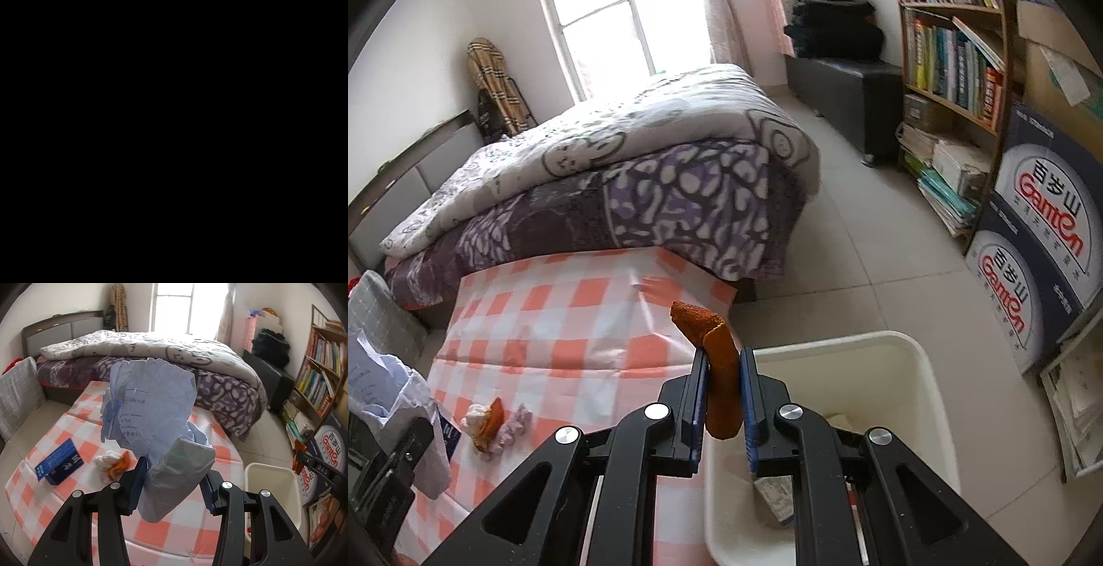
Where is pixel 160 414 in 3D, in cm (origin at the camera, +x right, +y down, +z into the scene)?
(-0.9, -1.1, 11.0)

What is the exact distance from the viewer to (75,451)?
26.3 cm

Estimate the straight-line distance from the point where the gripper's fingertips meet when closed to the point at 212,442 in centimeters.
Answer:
26.6

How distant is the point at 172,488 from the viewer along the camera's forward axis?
86 mm

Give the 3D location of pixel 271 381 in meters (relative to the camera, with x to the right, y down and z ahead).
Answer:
(0.950, -0.434, 0.950)

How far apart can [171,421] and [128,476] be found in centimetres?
5.4

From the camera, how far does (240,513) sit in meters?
0.050

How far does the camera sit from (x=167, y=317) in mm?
1920

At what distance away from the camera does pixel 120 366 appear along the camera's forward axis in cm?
12.2

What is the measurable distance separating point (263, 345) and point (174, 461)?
1.831 metres

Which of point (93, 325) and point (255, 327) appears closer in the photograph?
point (255, 327)

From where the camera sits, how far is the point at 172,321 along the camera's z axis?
1.966m

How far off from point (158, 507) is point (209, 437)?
1.042ft

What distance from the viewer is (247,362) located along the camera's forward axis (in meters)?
1.653

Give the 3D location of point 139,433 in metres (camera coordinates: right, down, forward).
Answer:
(-0.027, 0.005, 0.110)

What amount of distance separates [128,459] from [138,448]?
202 millimetres

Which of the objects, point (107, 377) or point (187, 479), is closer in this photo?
point (187, 479)

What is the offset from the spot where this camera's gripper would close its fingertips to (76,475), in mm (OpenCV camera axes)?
(-228, 83, 120)

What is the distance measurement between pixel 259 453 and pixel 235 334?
84.61 inches

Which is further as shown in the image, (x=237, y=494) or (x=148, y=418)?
(x=148, y=418)

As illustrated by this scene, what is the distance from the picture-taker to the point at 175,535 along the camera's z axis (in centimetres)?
19.2

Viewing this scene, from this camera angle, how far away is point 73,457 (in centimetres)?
25.6

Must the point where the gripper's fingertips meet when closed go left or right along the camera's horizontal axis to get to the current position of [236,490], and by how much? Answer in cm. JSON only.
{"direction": "right", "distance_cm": 4.0}

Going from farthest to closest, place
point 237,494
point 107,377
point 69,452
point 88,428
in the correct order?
point 107,377
point 88,428
point 69,452
point 237,494

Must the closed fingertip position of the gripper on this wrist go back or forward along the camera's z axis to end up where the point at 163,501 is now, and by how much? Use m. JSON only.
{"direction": "back", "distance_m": 0.039}

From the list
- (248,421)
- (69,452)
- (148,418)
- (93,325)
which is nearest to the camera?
(148,418)
